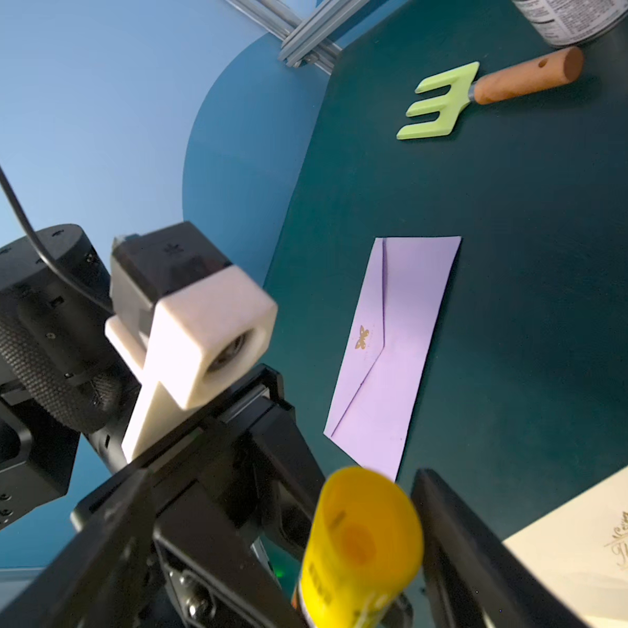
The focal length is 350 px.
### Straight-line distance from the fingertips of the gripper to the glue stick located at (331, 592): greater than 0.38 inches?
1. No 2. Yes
2

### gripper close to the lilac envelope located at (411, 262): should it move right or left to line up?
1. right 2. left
1

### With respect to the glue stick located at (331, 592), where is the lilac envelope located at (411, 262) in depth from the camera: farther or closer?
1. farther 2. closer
1

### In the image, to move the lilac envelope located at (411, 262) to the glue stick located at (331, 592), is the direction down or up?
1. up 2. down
2

